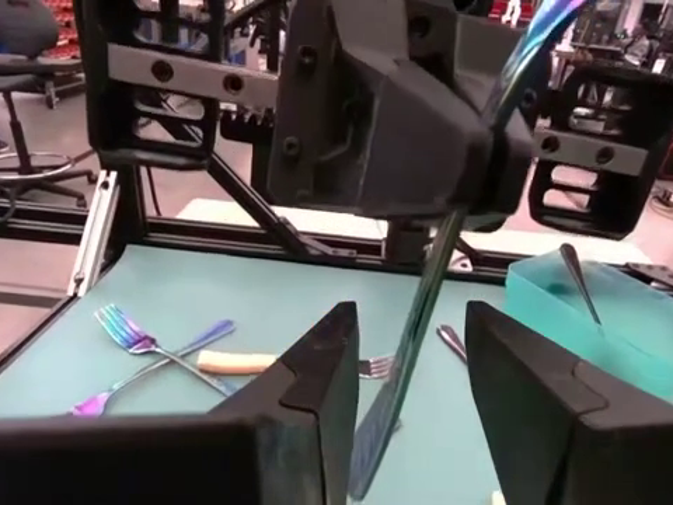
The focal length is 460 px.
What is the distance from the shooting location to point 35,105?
3962 millimetres

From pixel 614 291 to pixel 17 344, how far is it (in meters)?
0.635

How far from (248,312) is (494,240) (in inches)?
15.82

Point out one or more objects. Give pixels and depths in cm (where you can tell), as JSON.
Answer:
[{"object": "dark fork", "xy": [576, 278], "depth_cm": 51.4}, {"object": "green mat", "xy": [56, 337], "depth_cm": 45.4}, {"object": "iridescent fork", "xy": [438, 267], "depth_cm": 8.5}, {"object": "teal bin", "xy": [612, 321]}]

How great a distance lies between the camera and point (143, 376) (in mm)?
416

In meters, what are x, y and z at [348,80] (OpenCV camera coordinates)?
(0.003, -0.046, 0.121)

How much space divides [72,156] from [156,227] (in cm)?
268.3

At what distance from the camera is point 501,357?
0.258ft

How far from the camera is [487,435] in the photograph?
0.088 metres

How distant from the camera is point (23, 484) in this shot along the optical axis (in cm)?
3.8

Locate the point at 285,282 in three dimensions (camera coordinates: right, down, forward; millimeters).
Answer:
(-62, 37, 567)

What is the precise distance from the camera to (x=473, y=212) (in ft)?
0.232

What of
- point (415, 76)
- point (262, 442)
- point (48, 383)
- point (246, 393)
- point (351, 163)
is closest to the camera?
point (262, 442)

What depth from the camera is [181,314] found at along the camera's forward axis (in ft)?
1.631

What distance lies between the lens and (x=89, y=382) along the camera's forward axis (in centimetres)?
40.5

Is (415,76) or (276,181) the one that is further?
(276,181)

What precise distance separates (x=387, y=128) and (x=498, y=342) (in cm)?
4.6

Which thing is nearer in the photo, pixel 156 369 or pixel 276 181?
pixel 276 181
